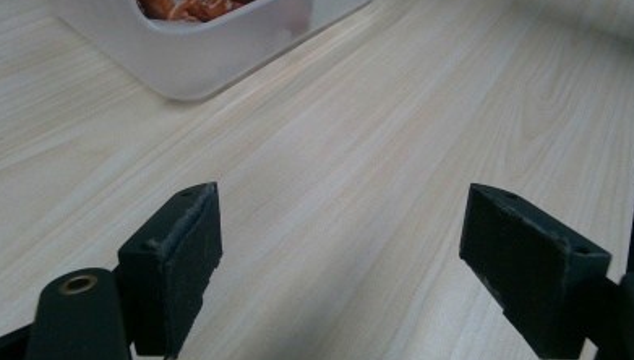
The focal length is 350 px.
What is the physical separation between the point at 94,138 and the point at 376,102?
0.528 ft

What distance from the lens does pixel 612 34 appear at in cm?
33.2

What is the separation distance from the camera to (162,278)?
64mm

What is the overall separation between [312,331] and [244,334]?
0.027 meters

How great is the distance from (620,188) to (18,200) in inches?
12.71

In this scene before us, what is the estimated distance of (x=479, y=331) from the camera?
0.153 metres

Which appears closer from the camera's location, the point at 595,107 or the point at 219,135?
the point at 219,135

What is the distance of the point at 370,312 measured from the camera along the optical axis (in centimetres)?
14.9

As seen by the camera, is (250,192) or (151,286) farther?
(250,192)

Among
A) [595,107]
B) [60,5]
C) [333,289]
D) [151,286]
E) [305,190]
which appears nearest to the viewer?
[151,286]

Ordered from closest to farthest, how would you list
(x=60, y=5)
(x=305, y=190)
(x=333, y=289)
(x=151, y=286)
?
(x=151, y=286), (x=333, y=289), (x=305, y=190), (x=60, y=5)

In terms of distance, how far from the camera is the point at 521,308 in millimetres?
77

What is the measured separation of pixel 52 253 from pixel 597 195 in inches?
11.21

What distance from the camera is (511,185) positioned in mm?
204

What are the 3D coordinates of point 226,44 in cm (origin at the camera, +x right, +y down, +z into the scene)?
(-4.5, -6.7, 17.4)

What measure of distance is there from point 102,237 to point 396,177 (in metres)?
0.144

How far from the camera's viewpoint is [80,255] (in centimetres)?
14.2

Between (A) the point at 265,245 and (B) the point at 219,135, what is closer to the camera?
(A) the point at 265,245

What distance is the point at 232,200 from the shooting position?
168 mm

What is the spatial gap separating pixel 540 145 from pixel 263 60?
0.185 meters

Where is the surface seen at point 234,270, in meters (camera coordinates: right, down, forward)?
(-0.035, 0.038, 0.149)

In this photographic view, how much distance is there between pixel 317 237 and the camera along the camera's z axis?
165 mm

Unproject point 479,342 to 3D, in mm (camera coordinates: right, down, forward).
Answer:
(69, 70, 149)
